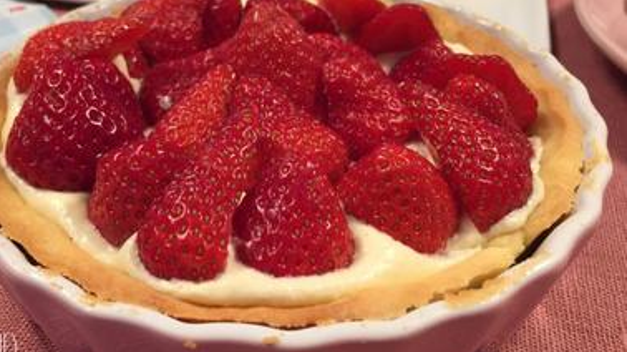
Which one is more distant from the lens: pixel column 584, row 55 or the red strawberry at column 201, row 206?
pixel column 584, row 55
Which one is more distant from the lens: pixel column 485, row 77 or the cream filling of tartlet at column 264, row 286?
pixel column 485, row 77
How far from the camera would you say the pink fluted ceramic tart dish is (centimeters)? Just the number.
25.6
If I'm looking through this camera, how far away is pixel column 453, row 208 (centimeters)? Just the number.
26.9
please estimate depth for pixel column 82, row 188
Give it in centimeters. Just the number.
28.2
Q: distance between the cream filling of tartlet at column 264, row 286 and the pink fluted ceramic tart dish at column 276, row 188 (centimeters)? Just the number.
2.1
How distant is the red strawberry at column 201, row 206 from pixel column 82, row 188 (centimeters)? Just the number.
4.1
